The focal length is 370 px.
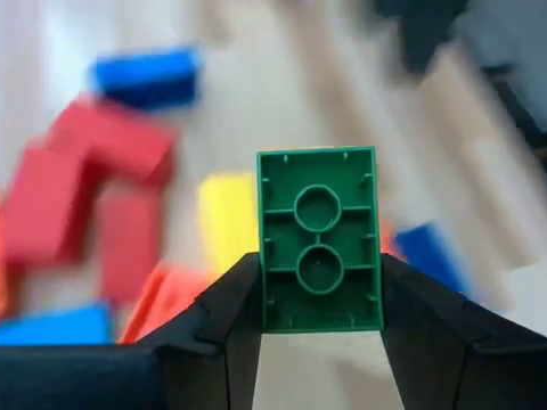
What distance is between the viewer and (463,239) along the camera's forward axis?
0.260 m

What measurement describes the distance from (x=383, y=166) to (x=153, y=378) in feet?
0.853

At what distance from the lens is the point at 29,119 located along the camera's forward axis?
0.742 ft

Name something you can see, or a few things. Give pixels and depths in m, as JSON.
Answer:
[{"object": "green block", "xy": [320, 242], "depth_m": 0.095}]

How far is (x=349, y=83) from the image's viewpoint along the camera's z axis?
0.306 meters

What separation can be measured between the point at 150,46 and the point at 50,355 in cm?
28.2

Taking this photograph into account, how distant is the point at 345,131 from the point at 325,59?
75 millimetres

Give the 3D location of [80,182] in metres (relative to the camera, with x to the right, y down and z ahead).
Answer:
(-0.099, -0.011, 0.191)

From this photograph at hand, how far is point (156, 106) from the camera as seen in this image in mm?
249

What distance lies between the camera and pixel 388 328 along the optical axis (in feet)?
0.295

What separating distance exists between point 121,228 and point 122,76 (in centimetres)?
9.3

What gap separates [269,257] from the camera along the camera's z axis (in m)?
0.097

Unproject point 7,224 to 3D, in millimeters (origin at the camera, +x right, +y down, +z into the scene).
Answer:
(-121, 9, 169)

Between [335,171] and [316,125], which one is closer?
[335,171]

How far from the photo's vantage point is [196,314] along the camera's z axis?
69 millimetres

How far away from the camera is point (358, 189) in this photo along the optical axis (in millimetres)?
96

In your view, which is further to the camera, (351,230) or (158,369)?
(351,230)
